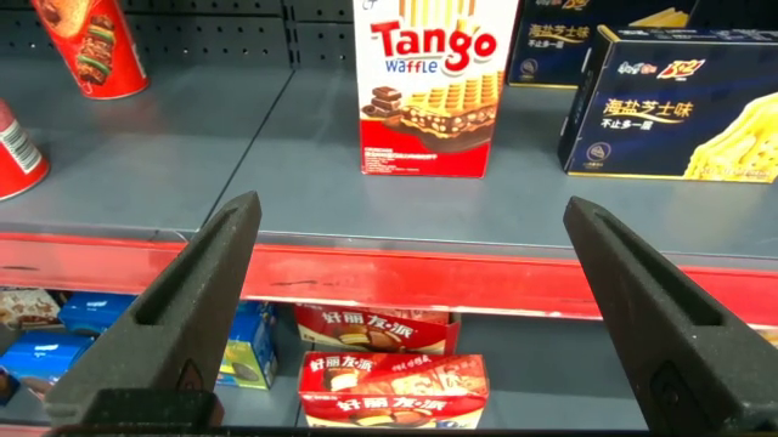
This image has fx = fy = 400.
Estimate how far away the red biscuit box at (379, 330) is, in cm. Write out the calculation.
Real size ≈ 25.6 cm
Endpoints: (298, 325), (457, 335)
Size in pixels = √((457 − 298)² + (335 − 325)²) = 159 px
Distance = focal length × real size ÷ size in pixels = 400 × 25.6 ÷ 159 = 64.4 cm
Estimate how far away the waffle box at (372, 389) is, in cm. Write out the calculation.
Real size ≈ 24.3 cm
Endpoints: (299, 388), (488, 393)
Size in pixels = √((488 − 299)² + (393 − 388)²) = 189 px
Distance = focal length × real size ÷ size in pixels = 400 × 24.3 ÷ 189 = 51.4 cm
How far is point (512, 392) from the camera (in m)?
0.619
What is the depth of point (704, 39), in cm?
26.0
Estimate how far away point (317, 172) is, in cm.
32.9
